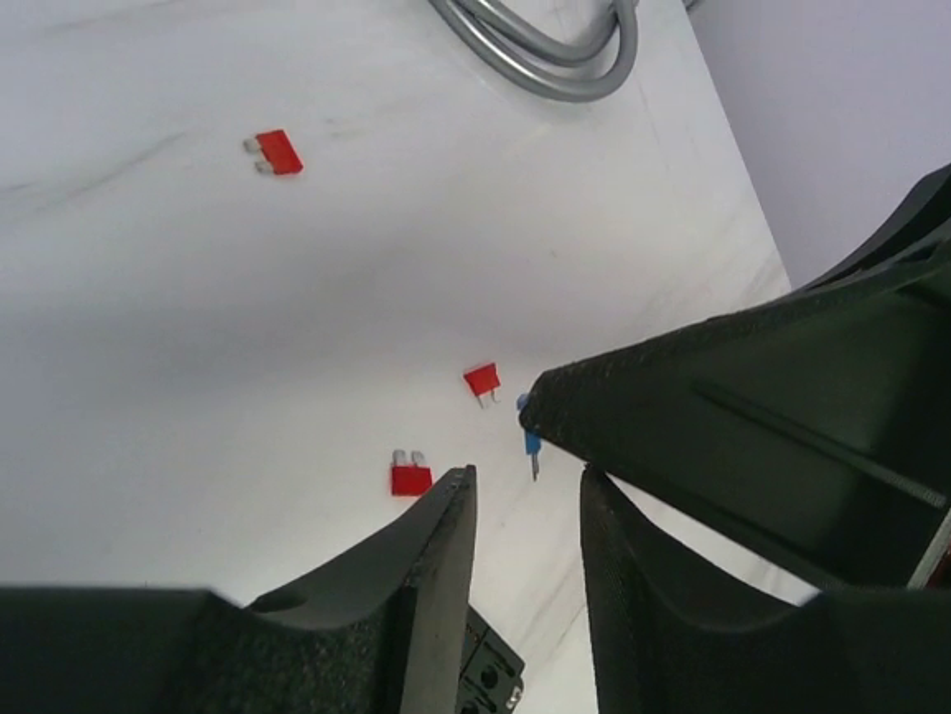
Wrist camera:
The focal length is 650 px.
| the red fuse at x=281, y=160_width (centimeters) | 1.8 |
